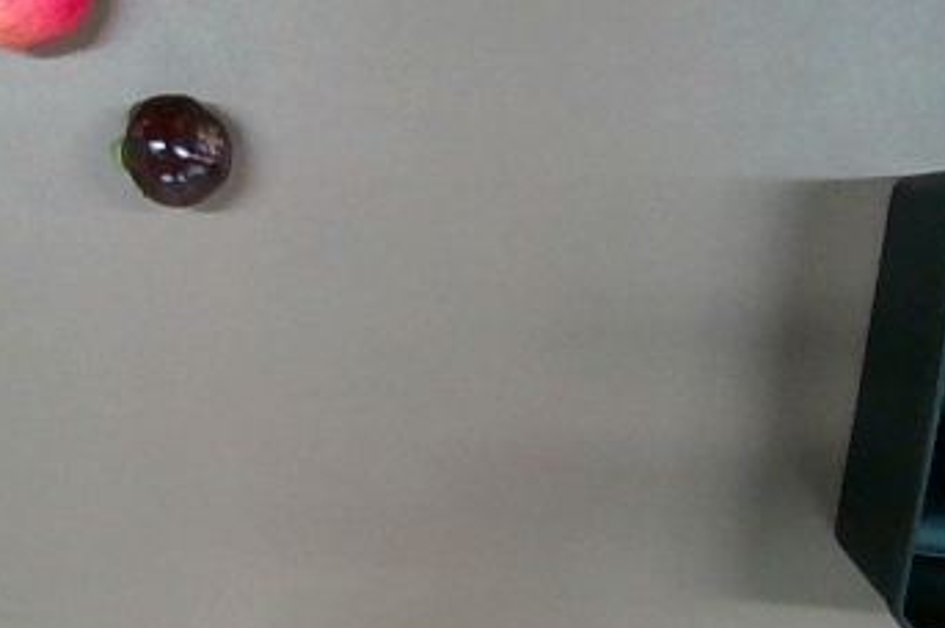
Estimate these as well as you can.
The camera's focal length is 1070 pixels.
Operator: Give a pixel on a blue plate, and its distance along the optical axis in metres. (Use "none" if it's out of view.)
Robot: none
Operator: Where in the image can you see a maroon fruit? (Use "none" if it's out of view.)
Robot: 177,150
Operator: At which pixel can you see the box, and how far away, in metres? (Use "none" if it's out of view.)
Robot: 896,370, 0.57 m
